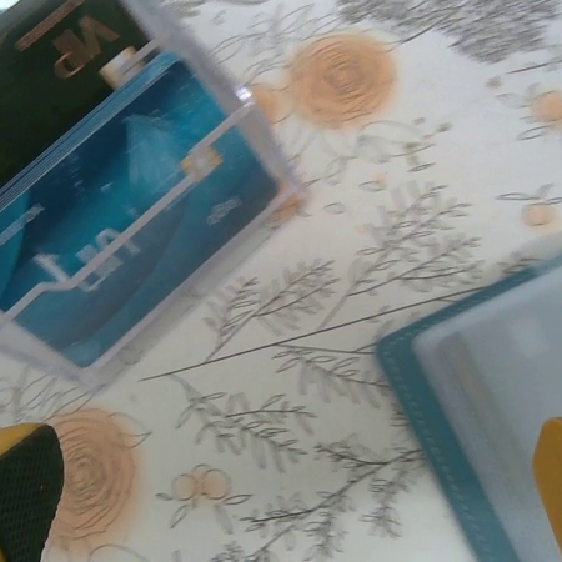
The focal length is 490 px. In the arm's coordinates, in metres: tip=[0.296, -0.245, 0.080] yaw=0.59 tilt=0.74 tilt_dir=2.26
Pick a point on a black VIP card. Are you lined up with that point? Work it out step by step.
Black VIP card: at (20, 90)
Where the gripper would land if lowered straight down: (316, 431)
Error right in the image ≈ -0.082 m
Error up in the image ≈ 0.098 m
Image right, in the arm's axes = (cos(yaw), sin(yaw)) = (cos(0.59), sin(0.59)) = (0.831, 0.556)
Image up, in the arm's axes = (-sin(yaw), cos(yaw)) = (-0.556, 0.831)
Move = error right × image right + error up × image up = -0.082 × (0.831, 0.556) + 0.098 × (-0.556, 0.831) = (-0.123, 0.036) m
New position = tip + move = (0.296, -0.245) + (-0.123, 0.036) = (0.173, -0.209) m
Distance to move = √((-0.123)² + 0.036²) = 0.128 m
Lined up (within 0.02 m)? 0.128 ≥ 0.02, so no
